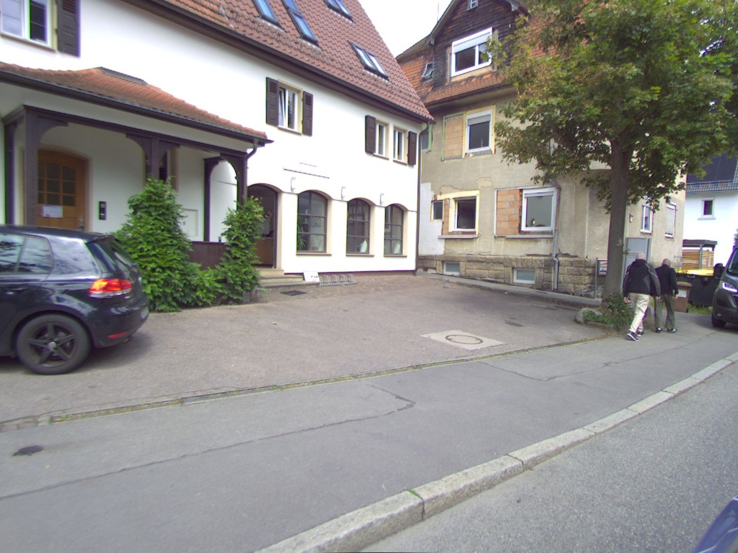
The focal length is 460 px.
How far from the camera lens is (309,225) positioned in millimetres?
14579

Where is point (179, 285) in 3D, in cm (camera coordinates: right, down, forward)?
(-339, 15, 830)

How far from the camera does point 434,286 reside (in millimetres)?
14446

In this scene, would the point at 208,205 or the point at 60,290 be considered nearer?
the point at 60,290

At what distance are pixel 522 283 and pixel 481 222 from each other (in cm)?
298

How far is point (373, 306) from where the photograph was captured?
34.0 feet

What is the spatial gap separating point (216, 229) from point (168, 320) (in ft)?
12.8

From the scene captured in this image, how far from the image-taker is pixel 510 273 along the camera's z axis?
17.9 meters

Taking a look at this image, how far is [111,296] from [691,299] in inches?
627

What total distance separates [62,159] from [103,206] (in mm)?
1050

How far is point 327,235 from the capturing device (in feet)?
45.9

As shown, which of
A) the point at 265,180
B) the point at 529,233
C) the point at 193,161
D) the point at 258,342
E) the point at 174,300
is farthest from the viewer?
the point at 529,233

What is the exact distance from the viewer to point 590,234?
16431 millimetres

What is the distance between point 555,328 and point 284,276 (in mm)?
6697

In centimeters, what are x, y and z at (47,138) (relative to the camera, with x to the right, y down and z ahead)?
(-579, -240, 839)

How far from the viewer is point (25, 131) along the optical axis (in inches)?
276

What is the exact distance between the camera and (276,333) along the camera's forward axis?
7323 millimetres

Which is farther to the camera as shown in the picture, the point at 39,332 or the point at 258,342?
the point at 258,342

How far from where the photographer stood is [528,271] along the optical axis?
17.6 m

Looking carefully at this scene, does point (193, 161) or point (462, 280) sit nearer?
point (193, 161)

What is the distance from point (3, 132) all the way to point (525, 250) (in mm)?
15546

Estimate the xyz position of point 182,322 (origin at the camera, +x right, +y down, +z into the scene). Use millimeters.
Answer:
(-3000, 717, 7477)

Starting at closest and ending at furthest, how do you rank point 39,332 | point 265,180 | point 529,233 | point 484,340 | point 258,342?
point 39,332 < point 258,342 < point 484,340 < point 265,180 < point 529,233
